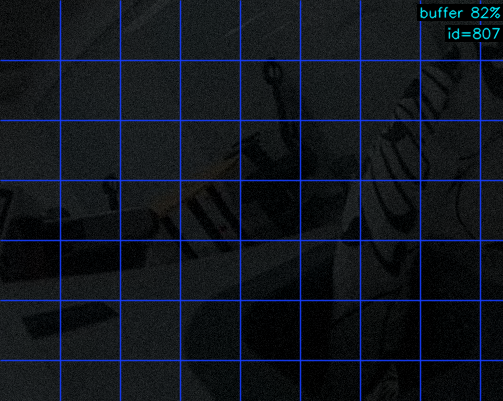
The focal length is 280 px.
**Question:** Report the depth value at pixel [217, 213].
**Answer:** 285 centimeters

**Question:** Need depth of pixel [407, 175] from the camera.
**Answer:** 7 centimeters

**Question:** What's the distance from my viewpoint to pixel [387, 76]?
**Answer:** 188 centimeters

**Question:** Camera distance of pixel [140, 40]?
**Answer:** 262 centimeters

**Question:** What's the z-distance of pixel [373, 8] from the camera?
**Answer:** 166 centimeters

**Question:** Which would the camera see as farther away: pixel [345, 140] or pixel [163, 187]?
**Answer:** pixel [163, 187]

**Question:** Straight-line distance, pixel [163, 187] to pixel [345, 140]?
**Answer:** 204 centimeters

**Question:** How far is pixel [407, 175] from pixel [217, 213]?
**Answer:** 280 centimeters

